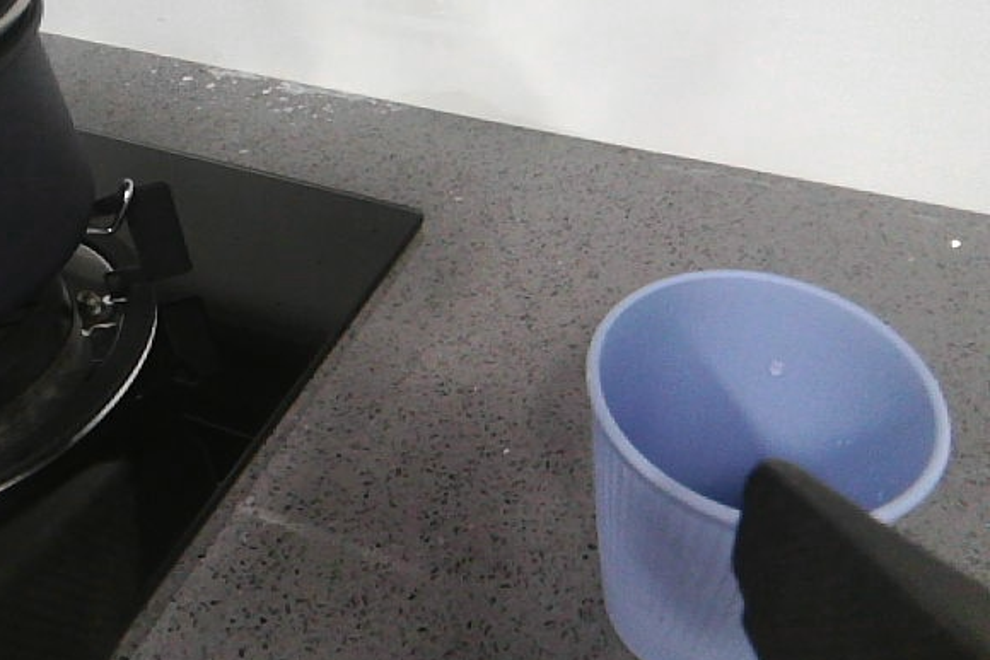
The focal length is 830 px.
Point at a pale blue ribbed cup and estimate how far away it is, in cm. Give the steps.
Location: (722, 372)
Opposite edges: (602, 572), (862, 309)
Size in the image = √((862 - 602)² + (572 - 309)²) = 370 px
Real size ≈ 10.3 cm
Distance from the camera = focal length · real size / size in the image = 830 · 10.3 / 370 = 23.1 cm
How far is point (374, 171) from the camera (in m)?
0.454
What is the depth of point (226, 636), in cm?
26.9
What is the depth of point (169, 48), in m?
0.551
